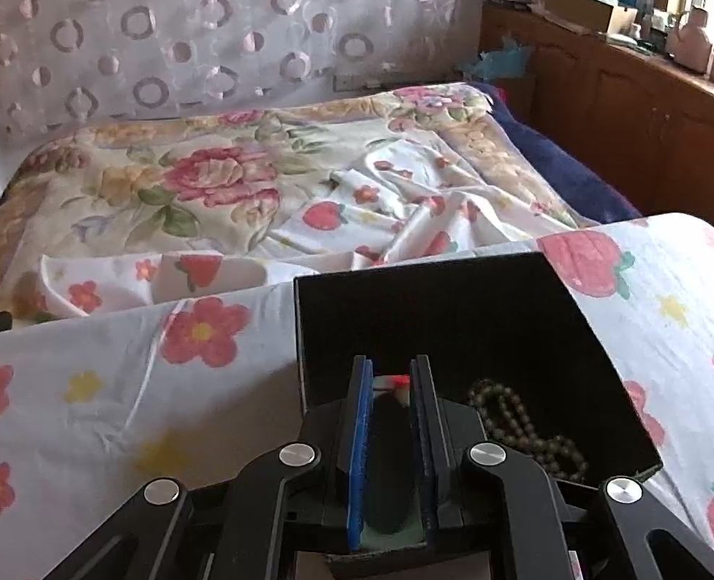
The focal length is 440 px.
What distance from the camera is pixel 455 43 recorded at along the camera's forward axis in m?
1.856

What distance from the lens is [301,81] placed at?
1.817 metres

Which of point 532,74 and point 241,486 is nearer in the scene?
point 241,486

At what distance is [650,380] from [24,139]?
7.406 feet

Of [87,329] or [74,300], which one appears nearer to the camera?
[87,329]

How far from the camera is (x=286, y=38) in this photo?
1660mm

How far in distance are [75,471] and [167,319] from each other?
0.370ft

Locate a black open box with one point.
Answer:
(450, 316)

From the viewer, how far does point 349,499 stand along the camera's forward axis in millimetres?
74

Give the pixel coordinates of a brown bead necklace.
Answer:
(529,432)

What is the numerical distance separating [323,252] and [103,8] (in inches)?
61.68

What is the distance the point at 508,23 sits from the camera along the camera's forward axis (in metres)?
1.637

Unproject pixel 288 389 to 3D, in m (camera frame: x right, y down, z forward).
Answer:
(-0.036, 0.052, 0.227)

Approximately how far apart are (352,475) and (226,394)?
0.531 ft

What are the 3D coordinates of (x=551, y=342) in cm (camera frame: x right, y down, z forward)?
(9.6, 2.7, 20.3)

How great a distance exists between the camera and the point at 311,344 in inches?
8.34

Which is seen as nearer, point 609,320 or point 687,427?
point 687,427

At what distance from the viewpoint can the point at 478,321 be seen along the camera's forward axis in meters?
0.225

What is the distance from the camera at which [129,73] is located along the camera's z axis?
5.012 feet
